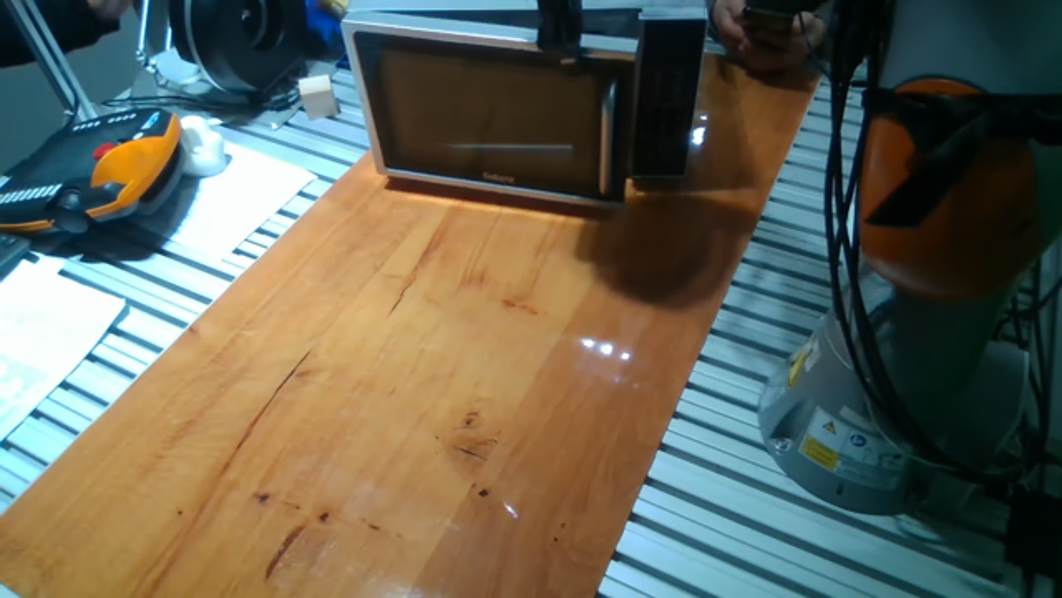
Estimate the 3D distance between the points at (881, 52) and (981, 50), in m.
0.071
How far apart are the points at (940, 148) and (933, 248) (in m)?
0.065
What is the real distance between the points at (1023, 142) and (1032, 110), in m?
0.019
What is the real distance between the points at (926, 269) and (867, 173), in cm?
7.6
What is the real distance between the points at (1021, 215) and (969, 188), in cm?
3.7
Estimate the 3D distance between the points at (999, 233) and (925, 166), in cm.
6.2
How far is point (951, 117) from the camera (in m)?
0.469
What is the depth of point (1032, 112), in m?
0.451
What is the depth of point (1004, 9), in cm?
43.7
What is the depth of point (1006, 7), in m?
0.436
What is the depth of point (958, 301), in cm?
51.1
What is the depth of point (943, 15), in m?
0.459
